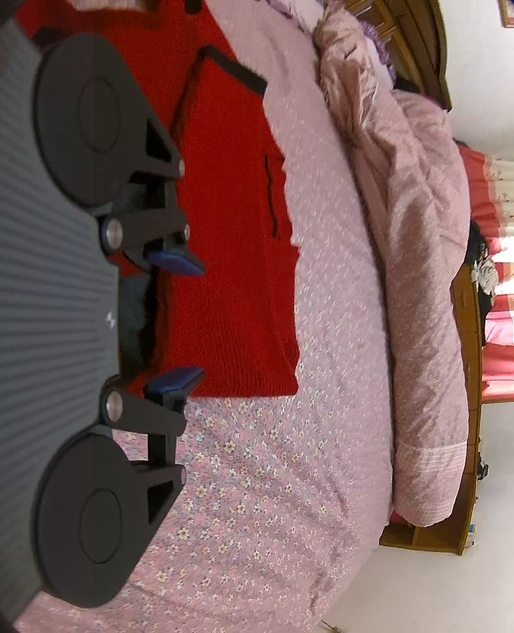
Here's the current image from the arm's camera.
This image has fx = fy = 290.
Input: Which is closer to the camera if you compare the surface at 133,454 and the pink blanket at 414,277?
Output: surface at 133,454
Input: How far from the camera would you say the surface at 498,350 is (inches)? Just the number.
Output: 76.5
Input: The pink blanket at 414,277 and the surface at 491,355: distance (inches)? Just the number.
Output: 83.3
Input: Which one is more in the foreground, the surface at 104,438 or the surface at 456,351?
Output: surface at 104,438
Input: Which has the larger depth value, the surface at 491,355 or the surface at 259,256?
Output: surface at 491,355
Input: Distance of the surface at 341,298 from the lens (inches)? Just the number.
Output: 19.1
